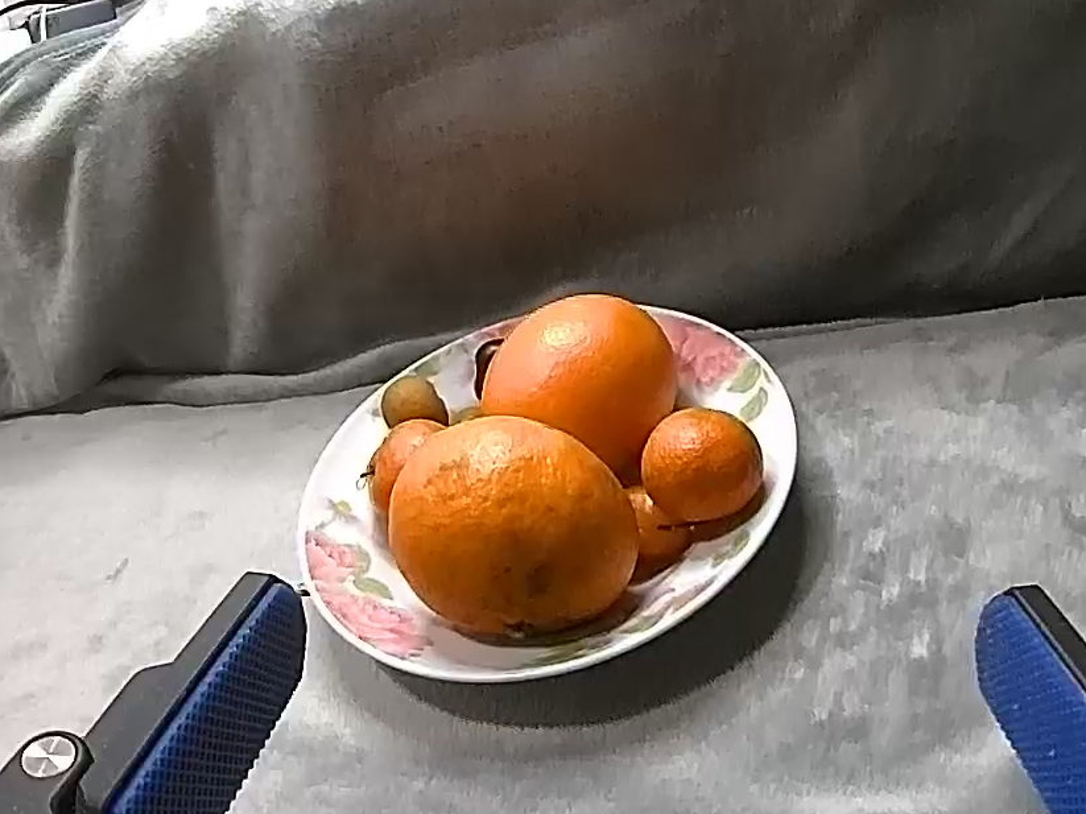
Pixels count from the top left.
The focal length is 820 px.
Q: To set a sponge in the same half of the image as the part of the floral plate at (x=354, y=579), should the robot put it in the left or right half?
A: left
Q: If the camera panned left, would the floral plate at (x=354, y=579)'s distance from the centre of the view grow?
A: no
